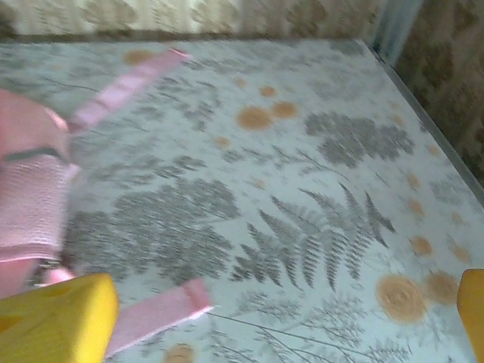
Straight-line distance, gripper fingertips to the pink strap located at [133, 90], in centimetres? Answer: 36.8
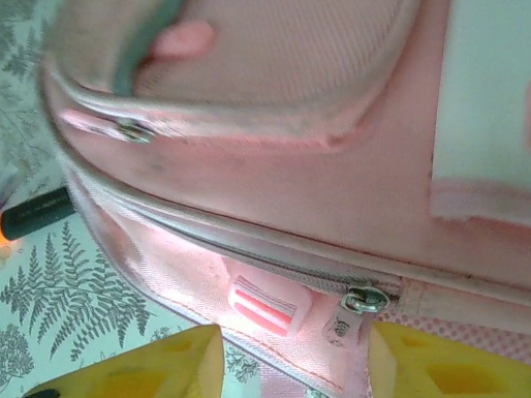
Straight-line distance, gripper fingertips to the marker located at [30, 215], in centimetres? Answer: 30.7
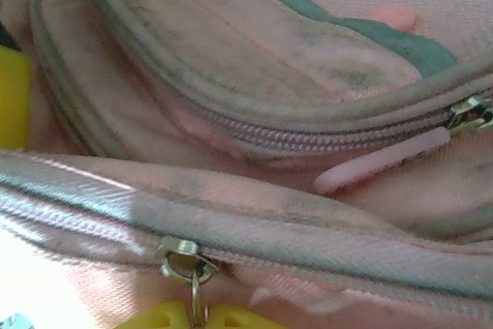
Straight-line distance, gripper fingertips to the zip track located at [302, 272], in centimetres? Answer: 3.1
